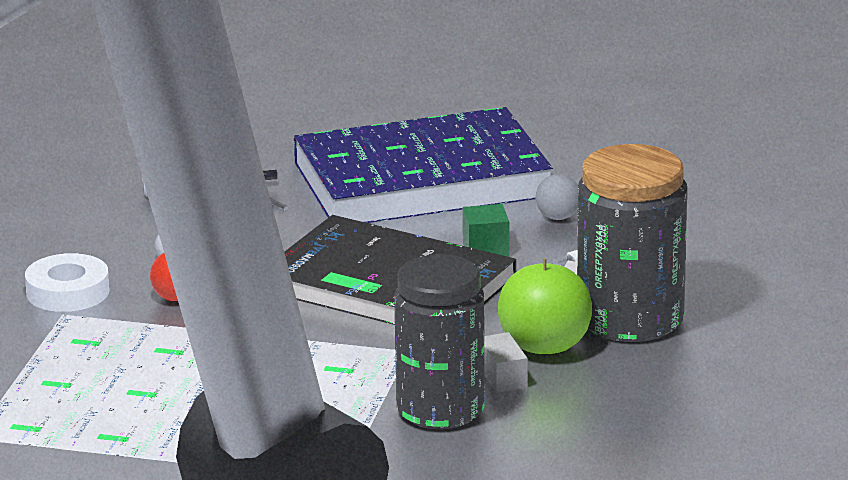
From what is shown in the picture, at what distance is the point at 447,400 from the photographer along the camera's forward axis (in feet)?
8.431

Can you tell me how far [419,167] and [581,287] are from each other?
0.319 m

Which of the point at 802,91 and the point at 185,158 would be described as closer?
the point at 185,158

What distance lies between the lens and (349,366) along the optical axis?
2680 millimetres

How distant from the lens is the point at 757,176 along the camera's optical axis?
2985 millimetres

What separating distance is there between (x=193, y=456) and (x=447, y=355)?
0.397 m

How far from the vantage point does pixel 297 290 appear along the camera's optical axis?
2.781m

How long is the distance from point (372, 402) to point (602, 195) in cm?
24.8

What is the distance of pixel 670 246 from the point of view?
8.782 ft

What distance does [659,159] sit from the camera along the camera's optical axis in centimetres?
268.8

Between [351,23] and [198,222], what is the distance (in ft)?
4.203

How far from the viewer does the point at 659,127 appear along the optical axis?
121.29 inches

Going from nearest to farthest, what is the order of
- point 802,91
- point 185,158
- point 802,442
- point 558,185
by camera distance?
point 185,158
point 802,442
point 558,185
point 802,91

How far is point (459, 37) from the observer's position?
3.275 m

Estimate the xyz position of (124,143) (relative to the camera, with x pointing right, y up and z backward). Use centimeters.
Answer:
(-27.6, 8.9, -306.5)

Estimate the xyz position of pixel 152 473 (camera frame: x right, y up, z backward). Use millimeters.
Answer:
(-207, -178, -2534)

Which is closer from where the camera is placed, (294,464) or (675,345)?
(294,464)
